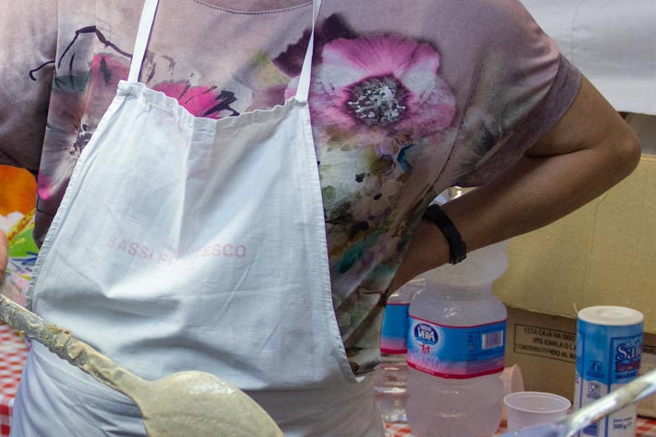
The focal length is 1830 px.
From the plastic cup at 535,410 to the plastic water bottle at 457,352 it is 0.12 meters.
In camera coordinates, the plastic water bottle at 457,352 has a depth of 2.31 meters.
The camera is separated from point 237,88 by 1.88 meters.
The estimated distance from point 533,56 to point 312,24 is 0.24 meters.
From the lens, the plastic cup is about 2.29 meters away.
